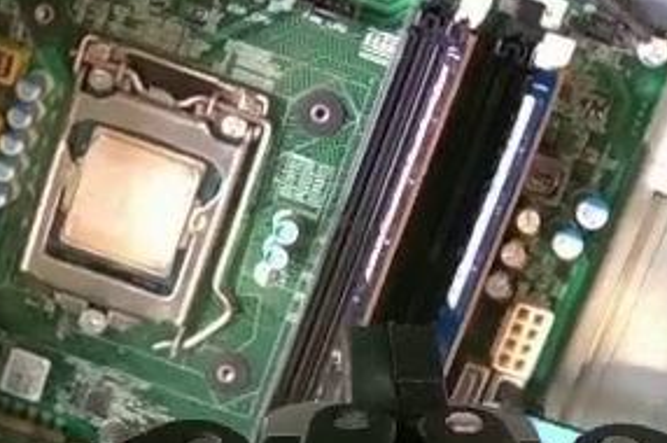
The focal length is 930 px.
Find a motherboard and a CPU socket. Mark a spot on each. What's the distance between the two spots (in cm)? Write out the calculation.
Motherboard: at (64, 122), depth ≈ 23.4 cm
CPU socket: at (162, 148), depth ≈ 23.4 cm
Offset in the image plane ≈ 2.6 cm
Depth offset = 23.4 − 23.4 = 0.0 cm
Straight-line distance = √(offset in the image plane² + depth offset²) = √(2.6² + 0.0²) = 2.6 cm
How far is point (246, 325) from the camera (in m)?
0.244
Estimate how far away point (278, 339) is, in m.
0.245
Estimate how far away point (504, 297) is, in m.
0.232
